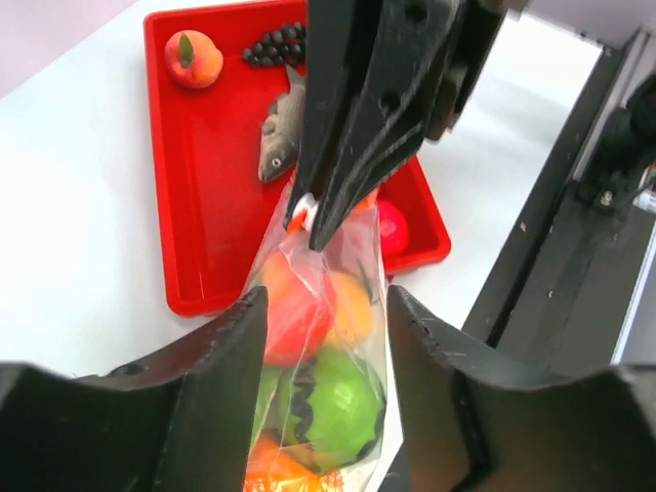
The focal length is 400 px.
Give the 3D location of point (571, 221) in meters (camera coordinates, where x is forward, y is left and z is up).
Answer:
(0.528, -0.319, 0.036)

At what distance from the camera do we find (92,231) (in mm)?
486

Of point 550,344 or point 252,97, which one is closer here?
point 550,344

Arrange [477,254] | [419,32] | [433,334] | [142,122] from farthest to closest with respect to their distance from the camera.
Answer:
[142,122] > [477,254] > [419,32] > [433,334]

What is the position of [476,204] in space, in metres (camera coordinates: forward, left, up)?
(0.534, -0.193, 0.060)

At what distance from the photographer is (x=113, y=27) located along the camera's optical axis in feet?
2.051

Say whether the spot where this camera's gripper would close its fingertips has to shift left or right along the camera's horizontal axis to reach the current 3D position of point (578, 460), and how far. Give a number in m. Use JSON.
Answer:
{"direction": "right", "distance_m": 0.029}

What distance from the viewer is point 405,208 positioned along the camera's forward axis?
479 millimetres

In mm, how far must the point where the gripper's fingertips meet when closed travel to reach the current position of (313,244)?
47

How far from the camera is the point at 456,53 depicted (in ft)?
0.535

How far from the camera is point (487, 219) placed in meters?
0.526

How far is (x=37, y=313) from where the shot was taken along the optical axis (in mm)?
441

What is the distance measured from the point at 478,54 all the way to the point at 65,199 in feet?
1.710

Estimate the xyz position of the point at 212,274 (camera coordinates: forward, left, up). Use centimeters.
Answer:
(46.9, 13.9, -2.9)

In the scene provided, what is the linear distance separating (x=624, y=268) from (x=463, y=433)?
1.825 feet

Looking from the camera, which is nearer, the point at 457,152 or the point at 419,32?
the point at 419,32

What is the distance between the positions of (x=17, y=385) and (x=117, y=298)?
471mm

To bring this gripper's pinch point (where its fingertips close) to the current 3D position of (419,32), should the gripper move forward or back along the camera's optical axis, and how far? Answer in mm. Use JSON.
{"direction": "back", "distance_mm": 19}

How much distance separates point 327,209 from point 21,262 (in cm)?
46.0

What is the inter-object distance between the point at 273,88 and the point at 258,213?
0.696 feet

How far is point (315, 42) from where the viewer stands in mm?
151

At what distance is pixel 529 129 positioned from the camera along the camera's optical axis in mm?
594

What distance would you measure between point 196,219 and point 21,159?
0.834ft

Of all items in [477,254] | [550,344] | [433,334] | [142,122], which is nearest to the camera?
[433,334]

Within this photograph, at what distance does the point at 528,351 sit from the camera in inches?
17.88

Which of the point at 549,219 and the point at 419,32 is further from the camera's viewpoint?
the point at 549,219

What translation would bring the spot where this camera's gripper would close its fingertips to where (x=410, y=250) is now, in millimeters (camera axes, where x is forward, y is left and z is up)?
(304, -91, 16)
